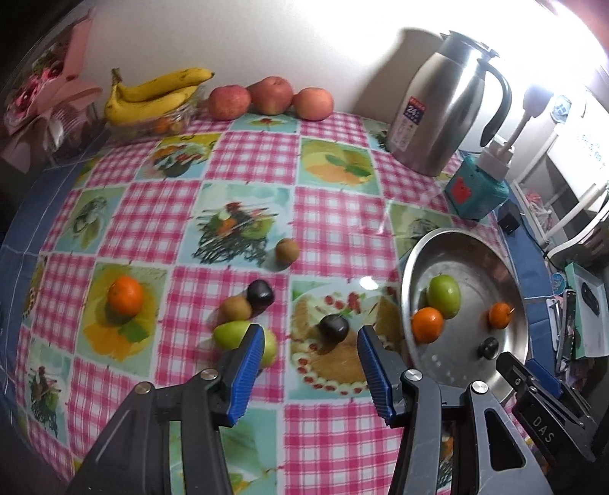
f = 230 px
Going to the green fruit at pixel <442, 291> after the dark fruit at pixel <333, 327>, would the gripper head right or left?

right

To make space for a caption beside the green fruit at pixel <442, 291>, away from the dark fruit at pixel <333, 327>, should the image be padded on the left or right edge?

right

